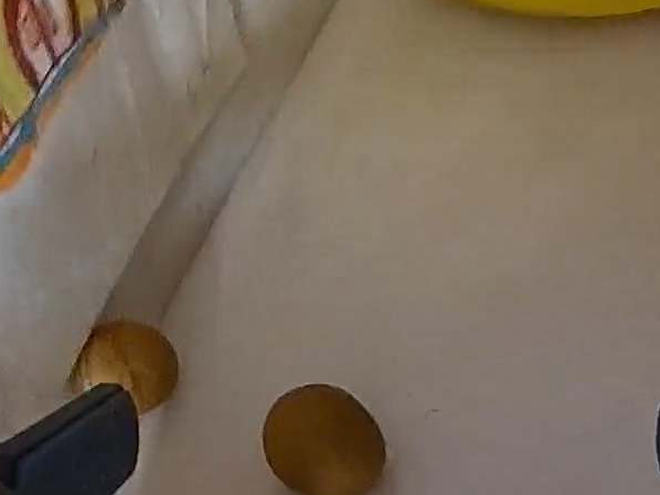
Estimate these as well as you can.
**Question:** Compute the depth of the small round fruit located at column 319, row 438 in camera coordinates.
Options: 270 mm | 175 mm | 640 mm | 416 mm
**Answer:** 175 mm

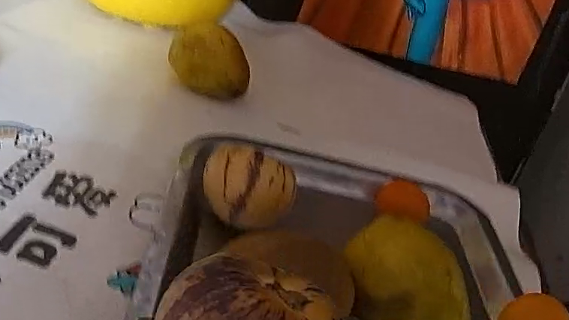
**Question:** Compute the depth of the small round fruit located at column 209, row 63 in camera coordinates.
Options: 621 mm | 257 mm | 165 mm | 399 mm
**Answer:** 399 mm

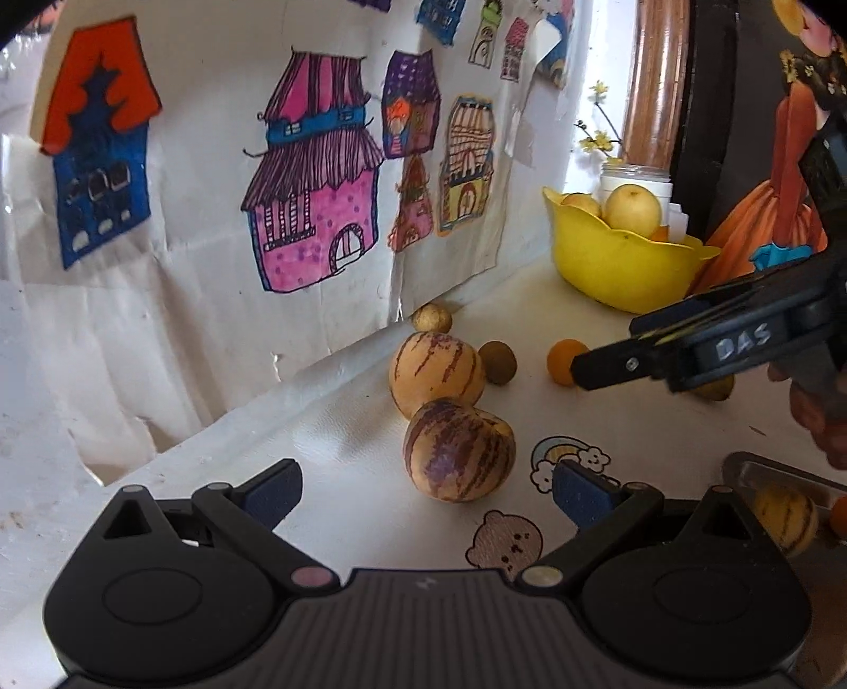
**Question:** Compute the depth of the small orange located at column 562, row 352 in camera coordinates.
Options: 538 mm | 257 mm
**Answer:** 257 mm

